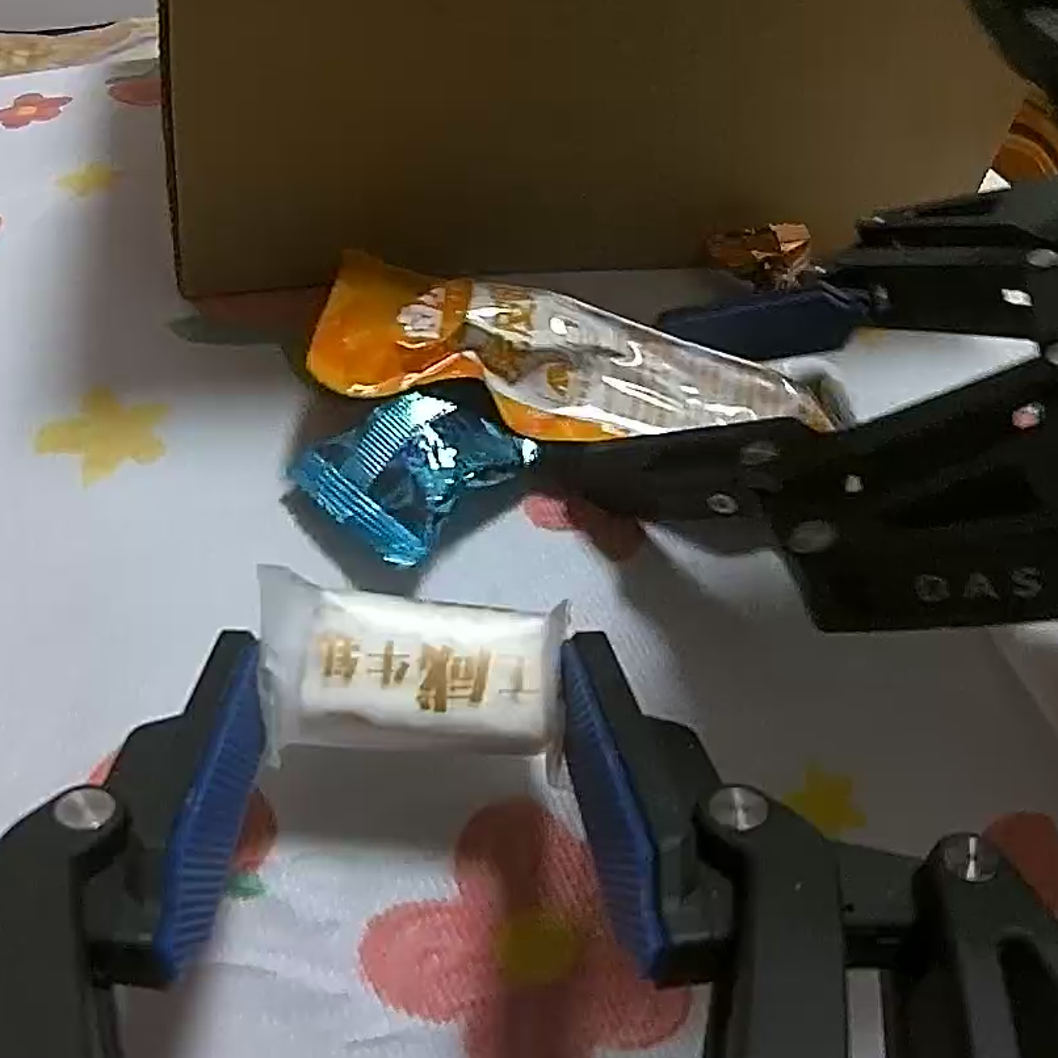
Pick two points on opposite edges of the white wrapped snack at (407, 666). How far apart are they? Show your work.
Real size ≈ 2.3 cm
Endpoints: (400, 749), (414, 600)
Size in the image = √((414 - 400)² + (749 - 600)²) = 150 px
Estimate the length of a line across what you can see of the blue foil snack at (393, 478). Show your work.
Real size ≈ 3.6 cm
Endpoints: (342, 525), (469, 411)
Size in the image = √((469 - 342)² + (525 - 411)²) = 171 px
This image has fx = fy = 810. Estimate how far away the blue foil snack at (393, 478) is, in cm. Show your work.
Depth = focal length · real size / size in the image = 810 · 3.6 / 171 = 17.1 cm
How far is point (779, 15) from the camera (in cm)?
18.1
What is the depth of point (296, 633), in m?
0.12
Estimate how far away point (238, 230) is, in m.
0.20
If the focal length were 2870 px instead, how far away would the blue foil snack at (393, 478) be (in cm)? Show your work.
Depth = focal length · real size / size in the image = 2870 · 3.6 / 171 = 60.4 cm
